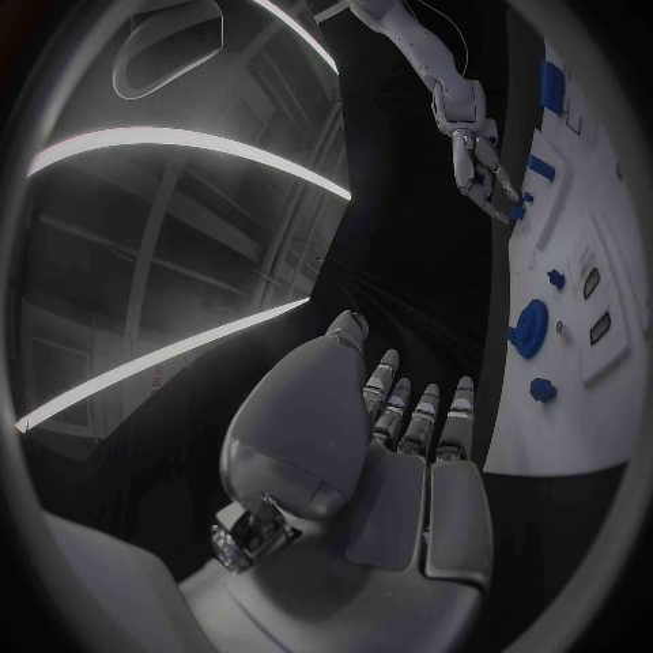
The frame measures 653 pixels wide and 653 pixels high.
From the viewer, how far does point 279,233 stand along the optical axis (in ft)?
8.643

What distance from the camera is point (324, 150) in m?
2.607

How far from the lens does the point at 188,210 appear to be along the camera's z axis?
1536mm
